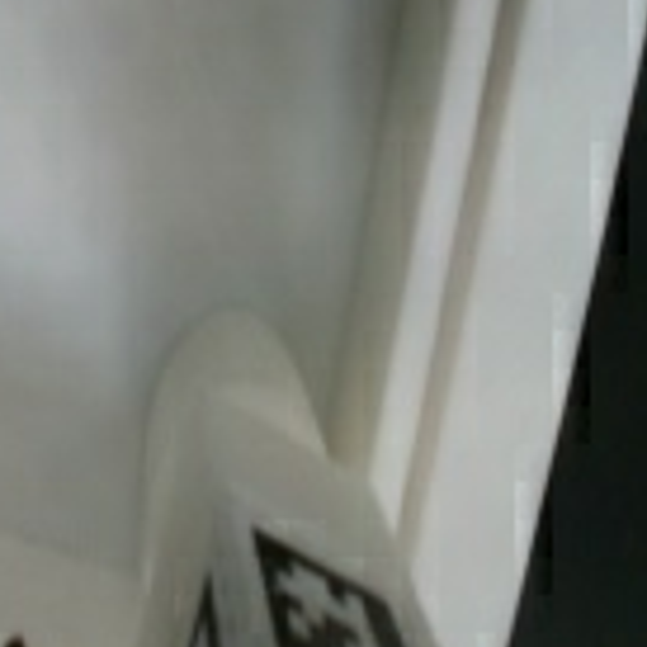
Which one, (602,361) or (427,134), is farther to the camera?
(602,361)

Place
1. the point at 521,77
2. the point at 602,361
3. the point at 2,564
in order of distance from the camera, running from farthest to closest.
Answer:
the point at 602,361 > the point at 2,564 > the point at 521,77

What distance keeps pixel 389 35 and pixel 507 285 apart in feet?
0.115

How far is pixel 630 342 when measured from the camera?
0.163m

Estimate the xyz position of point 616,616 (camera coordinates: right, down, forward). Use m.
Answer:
(0.065, 0.037, 0.173)

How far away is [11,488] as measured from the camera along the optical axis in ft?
0.458

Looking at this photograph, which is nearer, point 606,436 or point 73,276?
point 73,276

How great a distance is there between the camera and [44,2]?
128 millimetres

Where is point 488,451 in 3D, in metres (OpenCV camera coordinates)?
(0.028, 0.012, 0.131)

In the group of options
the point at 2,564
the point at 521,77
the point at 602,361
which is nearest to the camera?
the point at 521,77

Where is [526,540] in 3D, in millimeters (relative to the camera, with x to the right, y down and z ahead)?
(36, 22, 136)

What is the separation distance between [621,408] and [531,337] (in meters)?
0.047

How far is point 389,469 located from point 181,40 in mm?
57

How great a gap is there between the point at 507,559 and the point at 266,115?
0.062 m

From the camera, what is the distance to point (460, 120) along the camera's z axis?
12.1cm

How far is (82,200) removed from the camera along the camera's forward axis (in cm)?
13.4

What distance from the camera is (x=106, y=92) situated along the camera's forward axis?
13.3 centimetres

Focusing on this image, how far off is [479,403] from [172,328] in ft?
0.187

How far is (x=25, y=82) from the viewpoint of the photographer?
130mm

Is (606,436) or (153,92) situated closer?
(153,92)

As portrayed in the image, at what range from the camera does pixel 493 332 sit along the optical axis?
0.127 metres

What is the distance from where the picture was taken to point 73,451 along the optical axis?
0.141 meters

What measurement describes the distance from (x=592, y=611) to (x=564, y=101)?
3.04 inches
